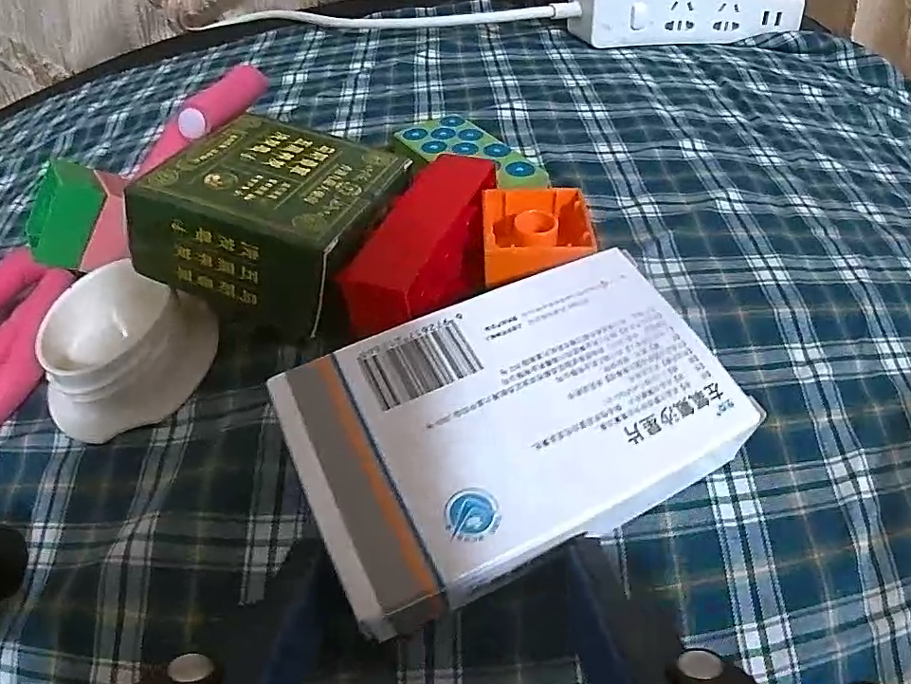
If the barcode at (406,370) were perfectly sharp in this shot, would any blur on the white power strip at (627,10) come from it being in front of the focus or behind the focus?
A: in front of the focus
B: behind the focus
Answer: B: behind the focus
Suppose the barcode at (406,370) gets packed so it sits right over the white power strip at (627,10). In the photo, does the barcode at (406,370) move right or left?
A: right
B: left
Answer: A: right
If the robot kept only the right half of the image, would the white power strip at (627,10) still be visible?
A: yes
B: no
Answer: A: yes
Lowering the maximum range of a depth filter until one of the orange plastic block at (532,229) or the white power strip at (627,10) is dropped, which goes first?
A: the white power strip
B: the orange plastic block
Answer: A: the white power strip
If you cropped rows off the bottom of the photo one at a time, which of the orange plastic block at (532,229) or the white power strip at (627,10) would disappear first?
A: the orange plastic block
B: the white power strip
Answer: A: the orange plastic block
